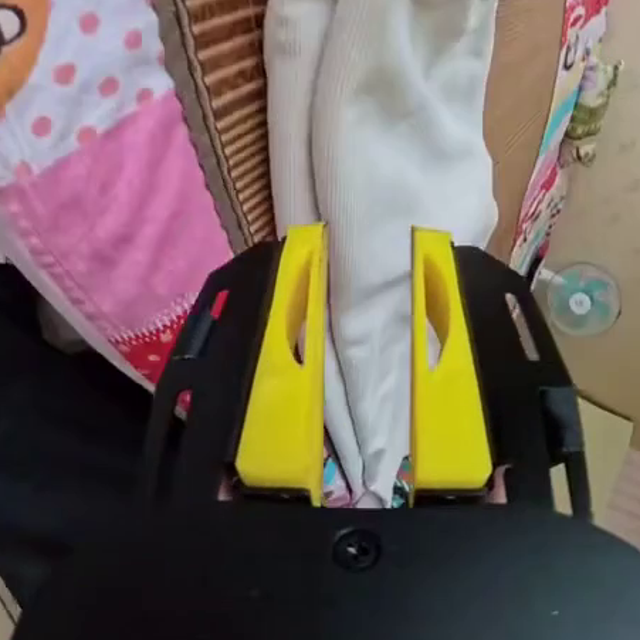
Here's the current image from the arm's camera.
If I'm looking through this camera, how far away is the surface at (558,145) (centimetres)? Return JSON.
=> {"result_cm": 99.5}
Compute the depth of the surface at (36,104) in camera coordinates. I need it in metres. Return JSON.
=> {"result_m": 0.106}
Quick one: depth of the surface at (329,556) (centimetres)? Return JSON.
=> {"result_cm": 5.3}
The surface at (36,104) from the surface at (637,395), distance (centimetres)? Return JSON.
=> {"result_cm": 265.2}
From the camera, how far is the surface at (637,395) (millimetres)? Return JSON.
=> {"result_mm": 1860}
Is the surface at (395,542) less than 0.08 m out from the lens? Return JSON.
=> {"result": true}
